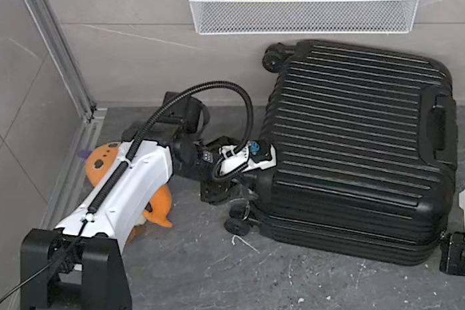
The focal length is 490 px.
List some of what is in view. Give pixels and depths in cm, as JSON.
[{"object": "black hard-shell suitcase", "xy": [361, 144], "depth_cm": 88.6}]
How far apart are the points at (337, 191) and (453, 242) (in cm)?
20.2
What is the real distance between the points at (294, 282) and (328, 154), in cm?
26.4
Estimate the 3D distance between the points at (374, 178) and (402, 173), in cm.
5.2
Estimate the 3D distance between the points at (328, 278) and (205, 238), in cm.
26.2
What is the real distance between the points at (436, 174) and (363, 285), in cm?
26.0
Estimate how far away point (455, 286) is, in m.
0.932
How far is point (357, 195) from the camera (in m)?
0.818
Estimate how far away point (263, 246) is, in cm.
98.4
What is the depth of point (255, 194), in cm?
85.6
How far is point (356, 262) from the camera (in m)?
0.958
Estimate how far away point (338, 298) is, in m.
0.914
